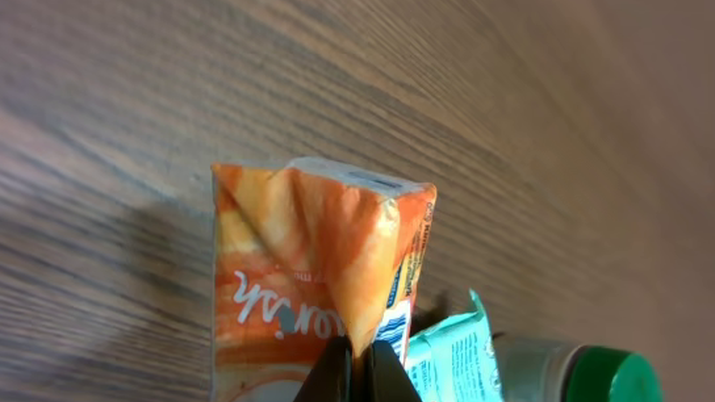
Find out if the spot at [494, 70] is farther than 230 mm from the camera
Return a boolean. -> True
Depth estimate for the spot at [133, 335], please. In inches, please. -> 6.3 in
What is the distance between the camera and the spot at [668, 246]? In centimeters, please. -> 47.8 cm
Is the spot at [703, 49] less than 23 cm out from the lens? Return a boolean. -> False
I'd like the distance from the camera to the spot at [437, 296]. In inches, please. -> 10.0 in
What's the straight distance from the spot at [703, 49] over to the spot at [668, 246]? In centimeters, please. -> 22.3 cm
